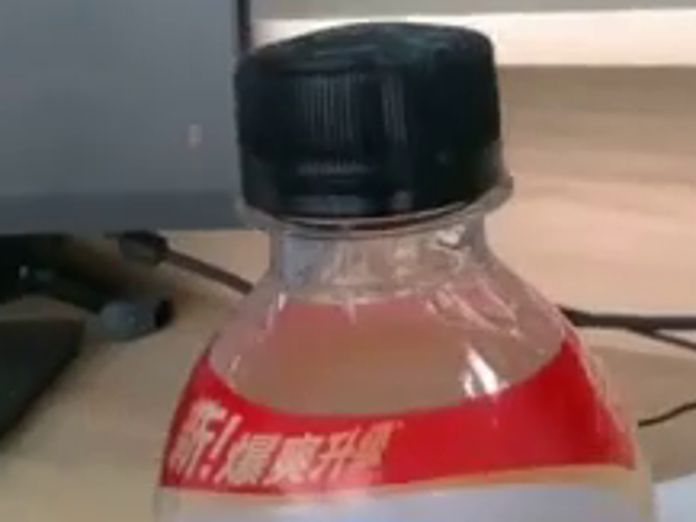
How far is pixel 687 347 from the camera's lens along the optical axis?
0.411m

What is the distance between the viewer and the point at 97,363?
1.711 feet

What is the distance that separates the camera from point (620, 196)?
15.75 inches

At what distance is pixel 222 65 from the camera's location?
0.364 metres

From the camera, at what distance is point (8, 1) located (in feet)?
1.237

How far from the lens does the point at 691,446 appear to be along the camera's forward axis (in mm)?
382

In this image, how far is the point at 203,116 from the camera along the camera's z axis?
0.365 m

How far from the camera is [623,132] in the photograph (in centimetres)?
39.4

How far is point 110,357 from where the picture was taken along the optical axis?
527mm
